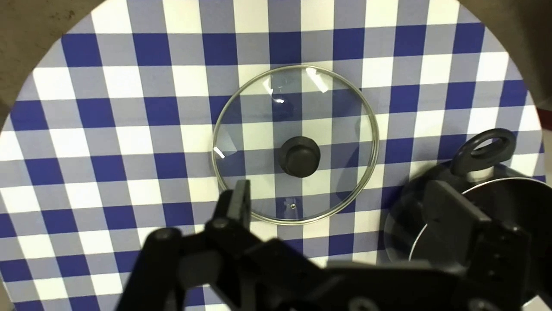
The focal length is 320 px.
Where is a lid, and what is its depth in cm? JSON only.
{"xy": [296, 134], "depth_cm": 48.2}
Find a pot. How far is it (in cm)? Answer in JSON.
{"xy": [509, 195], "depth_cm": 48.7}
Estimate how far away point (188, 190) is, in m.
0.497
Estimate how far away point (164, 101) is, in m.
0.449
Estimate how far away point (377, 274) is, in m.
0.094
